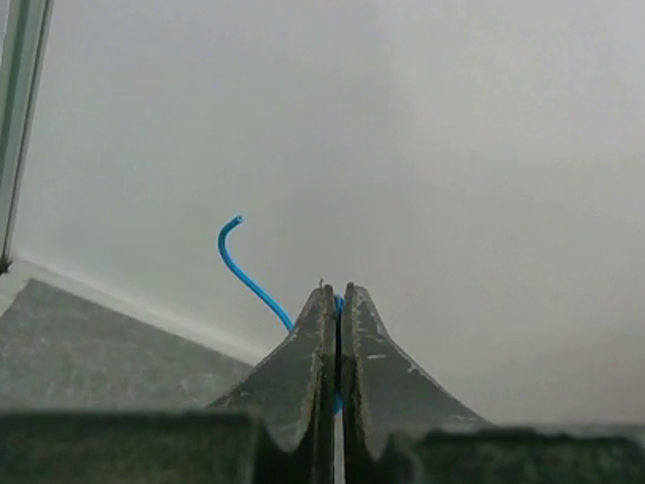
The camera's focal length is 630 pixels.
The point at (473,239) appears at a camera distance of 74cm.
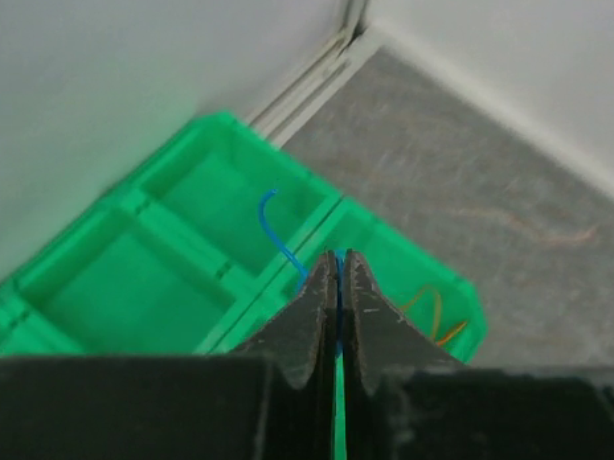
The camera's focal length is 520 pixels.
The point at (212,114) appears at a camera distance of 51cm.
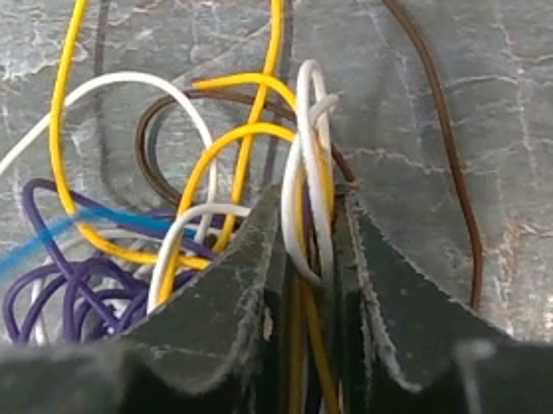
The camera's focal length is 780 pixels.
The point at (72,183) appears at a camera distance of 18cm.
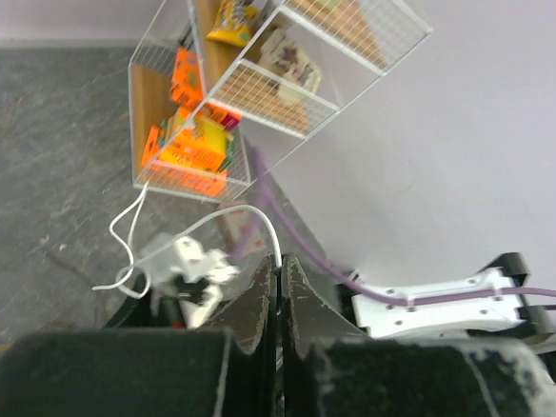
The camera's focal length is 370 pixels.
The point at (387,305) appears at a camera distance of 39cm.
